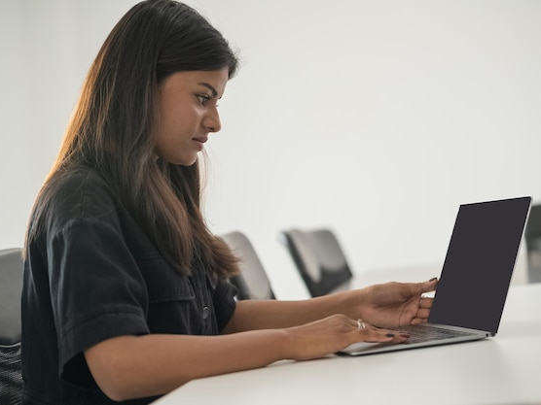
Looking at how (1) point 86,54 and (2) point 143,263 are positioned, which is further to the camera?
(1) point 86,54

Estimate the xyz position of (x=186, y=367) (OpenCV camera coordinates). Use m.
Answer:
(-0.12, 0.23, 1.09)

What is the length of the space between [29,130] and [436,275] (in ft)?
9.62

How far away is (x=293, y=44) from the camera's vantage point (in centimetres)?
541

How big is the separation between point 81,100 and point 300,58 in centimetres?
413

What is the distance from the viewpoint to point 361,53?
5378 millimetres

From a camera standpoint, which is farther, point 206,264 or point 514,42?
point 514,42

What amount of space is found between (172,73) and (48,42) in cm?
390

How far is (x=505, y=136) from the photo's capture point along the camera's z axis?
529cm

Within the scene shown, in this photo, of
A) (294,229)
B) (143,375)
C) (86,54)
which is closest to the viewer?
(143,375)

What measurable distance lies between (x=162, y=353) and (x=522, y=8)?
4.80 meters

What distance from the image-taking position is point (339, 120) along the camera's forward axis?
5399mm

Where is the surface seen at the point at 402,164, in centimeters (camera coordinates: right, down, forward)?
(89, -26, 532)

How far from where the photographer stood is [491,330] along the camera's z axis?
1201 millimetres

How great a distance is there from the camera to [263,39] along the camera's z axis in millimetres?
5396

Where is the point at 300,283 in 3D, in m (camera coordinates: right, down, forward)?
(0.20, 0.55, 5.38)

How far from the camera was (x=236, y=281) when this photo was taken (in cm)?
207

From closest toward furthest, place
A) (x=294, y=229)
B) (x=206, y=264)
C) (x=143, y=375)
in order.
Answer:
1. (x=143, y=375)
2. (x=206, y=264)
3. (x=294, y=229)

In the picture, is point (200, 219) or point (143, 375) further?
point (200, 219)

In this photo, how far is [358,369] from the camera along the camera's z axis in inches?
40.7

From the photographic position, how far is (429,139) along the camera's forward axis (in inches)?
209

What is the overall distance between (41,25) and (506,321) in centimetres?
416

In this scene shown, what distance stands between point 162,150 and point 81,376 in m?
0.42
